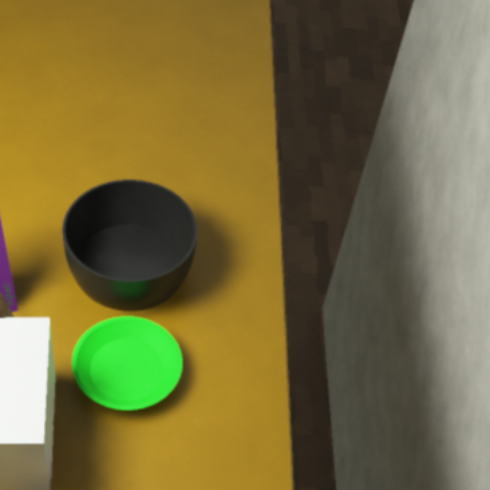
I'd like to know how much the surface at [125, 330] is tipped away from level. Roughly 45°.
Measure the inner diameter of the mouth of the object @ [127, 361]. Roughly 9.1 cm.
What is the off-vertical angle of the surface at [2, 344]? Roughly 90°.
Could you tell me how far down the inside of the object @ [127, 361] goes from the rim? Roughly 1.3 cm.
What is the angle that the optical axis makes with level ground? Roughly 49°.
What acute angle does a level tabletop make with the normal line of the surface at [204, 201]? Roughly 90°.
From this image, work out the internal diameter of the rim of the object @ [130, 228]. Roughly 12.3 cm.
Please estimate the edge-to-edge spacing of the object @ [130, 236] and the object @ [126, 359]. Roughly 1.3 cm.
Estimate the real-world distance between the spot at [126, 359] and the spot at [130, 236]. Roughly 15.1 cm.
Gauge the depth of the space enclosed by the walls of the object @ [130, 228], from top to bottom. Roughly 5.6 cm.
